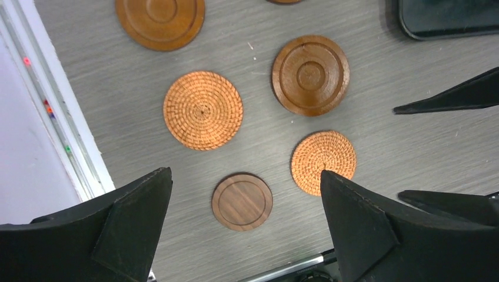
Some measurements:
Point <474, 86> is 22 centimeters above the table.
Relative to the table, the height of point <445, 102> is 20 centimeters.
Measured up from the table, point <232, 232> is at 0 centimeters.
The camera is 36 centimeters above the table.
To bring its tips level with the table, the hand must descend 22 centimeters.
